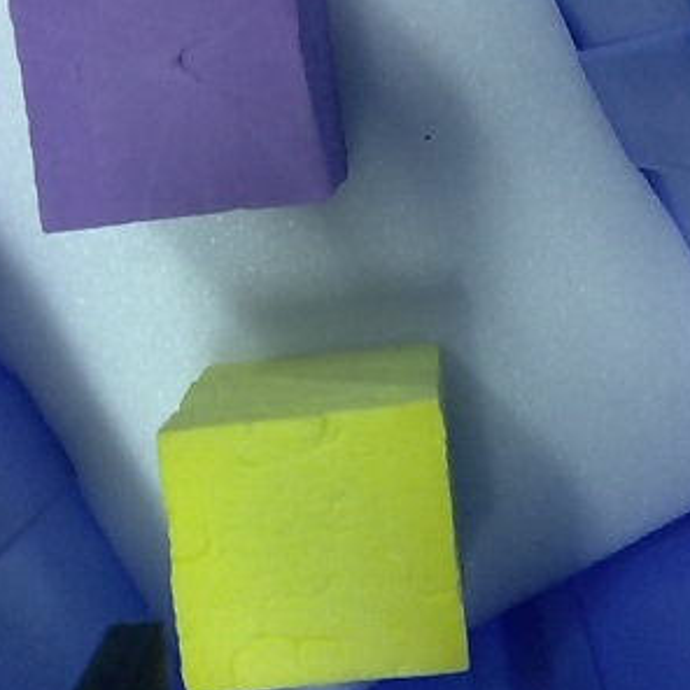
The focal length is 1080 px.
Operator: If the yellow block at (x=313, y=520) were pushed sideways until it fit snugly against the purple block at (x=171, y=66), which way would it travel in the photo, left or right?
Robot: left
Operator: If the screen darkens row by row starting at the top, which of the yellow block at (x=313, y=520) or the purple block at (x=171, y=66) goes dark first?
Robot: the purple block
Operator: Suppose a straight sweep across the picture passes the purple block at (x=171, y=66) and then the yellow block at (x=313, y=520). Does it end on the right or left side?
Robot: right
